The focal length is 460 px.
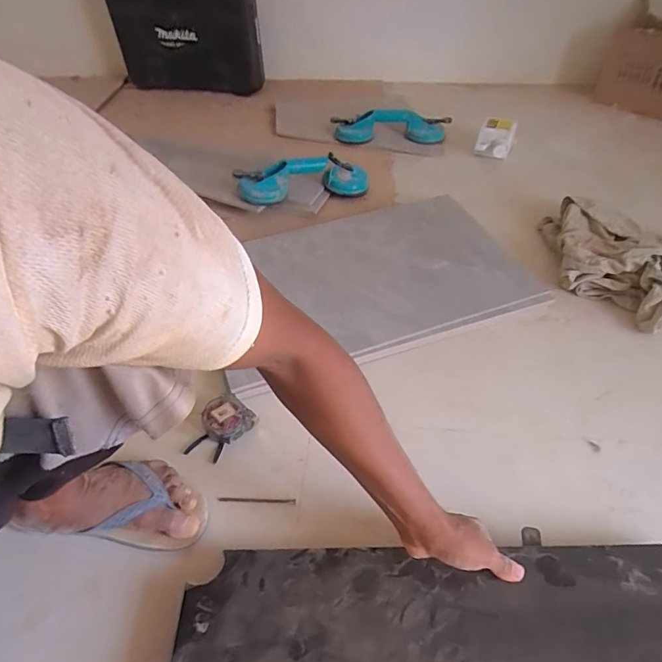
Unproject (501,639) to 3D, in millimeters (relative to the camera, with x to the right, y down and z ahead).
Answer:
(174, 315, 459)

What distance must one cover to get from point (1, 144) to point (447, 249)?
0.85 meters

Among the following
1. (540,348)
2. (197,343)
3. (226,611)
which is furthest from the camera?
(540,348)

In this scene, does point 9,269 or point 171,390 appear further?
point 171,390

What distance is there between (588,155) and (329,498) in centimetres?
118.2

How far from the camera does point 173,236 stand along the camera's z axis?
0.761ft

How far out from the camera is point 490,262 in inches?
35.97

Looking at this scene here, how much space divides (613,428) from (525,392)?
0.13 meters

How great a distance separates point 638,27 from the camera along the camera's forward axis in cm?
139.5

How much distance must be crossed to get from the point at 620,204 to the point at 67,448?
1476 millimetres

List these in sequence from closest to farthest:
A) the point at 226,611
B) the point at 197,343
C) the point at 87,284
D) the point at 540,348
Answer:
the point at 87,284 < the point at 197,343 < the point at 226,611 < the point at 540,348

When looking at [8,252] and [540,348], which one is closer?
[8,252]

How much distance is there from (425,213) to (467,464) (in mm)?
594

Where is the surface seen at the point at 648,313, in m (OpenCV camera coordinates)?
(0.553, -0.029, 0.805)

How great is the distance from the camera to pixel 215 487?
627 millimetres

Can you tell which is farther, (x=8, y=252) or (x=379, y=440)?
(x=379, y=440)

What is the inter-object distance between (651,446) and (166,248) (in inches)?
28.29

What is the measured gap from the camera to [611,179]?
4.211 feet

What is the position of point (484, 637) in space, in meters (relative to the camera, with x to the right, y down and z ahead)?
(0.157, 0.314, 0.461)

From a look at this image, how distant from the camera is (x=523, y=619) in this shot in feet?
1.54

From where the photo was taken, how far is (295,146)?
4.765 ft

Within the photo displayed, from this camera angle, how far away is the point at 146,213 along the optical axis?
0.21 m

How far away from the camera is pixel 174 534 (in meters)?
0.56
